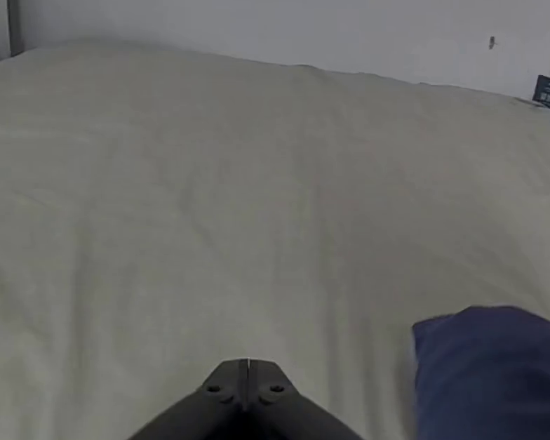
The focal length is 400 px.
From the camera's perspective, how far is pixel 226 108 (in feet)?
2.14

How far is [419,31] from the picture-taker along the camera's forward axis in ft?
3.62

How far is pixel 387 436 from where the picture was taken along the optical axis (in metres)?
0.23

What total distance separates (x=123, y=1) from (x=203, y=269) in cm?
111.3

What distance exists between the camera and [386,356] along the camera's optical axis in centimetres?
28.5

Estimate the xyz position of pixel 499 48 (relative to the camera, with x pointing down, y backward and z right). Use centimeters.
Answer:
(-55.2, -111.5, 75.7)

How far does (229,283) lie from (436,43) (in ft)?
3.76

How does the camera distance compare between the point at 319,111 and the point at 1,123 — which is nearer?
the point at 1,123

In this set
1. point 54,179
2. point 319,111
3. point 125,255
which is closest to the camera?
point 125,255

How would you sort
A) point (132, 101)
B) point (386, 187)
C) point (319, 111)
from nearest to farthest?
point (386, 187) → point (132, 101) → point (319, 111)

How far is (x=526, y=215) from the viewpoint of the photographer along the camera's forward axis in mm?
490

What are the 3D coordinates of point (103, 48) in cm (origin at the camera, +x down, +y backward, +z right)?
(-48.8, -99.5, -48.7)

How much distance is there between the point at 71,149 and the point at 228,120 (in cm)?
24.8

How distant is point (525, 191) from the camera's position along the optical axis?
0.55 metres

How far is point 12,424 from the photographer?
0.19 meters

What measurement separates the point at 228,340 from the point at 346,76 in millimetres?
910

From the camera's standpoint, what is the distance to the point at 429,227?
43.6cm

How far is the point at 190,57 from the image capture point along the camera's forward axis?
3.212ft

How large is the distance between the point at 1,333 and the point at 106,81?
616 millimetres

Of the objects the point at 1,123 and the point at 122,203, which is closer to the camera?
the point at 122,203

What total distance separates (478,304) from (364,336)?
0.420ft

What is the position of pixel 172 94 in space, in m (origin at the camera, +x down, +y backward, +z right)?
(-0.230, -0.690, -0.186)

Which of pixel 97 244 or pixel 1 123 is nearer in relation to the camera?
pixel 97 244
